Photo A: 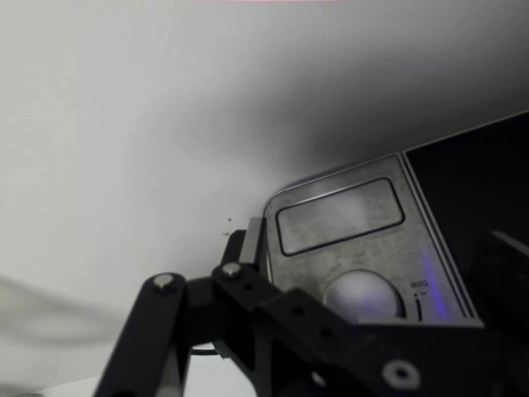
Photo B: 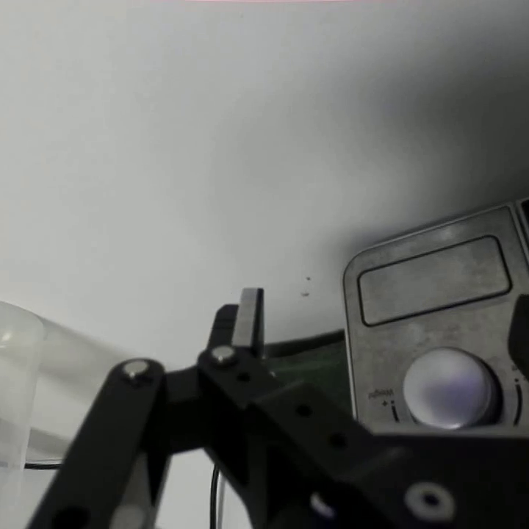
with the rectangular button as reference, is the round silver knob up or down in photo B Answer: down
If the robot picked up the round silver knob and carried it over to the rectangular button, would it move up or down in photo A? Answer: up
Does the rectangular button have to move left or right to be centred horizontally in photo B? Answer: left
